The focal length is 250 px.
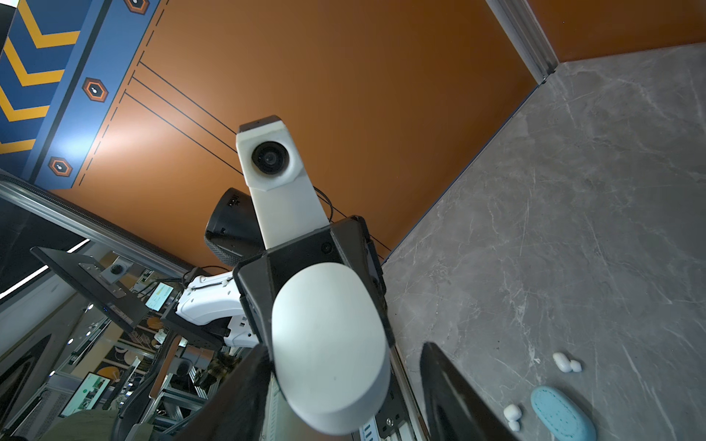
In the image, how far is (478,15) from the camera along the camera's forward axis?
590 millimetres

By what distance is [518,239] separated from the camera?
1.483 ft

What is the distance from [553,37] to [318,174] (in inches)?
25.42

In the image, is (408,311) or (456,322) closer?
(456,322)

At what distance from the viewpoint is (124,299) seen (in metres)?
0.610

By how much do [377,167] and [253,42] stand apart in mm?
397

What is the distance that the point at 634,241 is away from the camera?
0.329m

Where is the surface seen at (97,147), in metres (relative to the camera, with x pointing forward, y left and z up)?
(0.571, 0.572, 0.142)

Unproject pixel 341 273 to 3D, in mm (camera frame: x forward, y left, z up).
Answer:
(97, 1, -22)

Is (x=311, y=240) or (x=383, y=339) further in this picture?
(x=311, y=240)

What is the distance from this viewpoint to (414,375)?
472 millimetres

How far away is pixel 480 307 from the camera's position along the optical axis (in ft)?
1.449

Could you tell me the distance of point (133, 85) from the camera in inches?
21.23

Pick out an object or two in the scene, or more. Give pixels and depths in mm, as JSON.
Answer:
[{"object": "blue case", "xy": [561, 414], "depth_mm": 279}]

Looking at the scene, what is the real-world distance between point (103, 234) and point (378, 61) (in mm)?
786

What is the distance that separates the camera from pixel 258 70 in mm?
561

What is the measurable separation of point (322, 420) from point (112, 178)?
778 mm

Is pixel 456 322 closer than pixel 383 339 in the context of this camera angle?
No
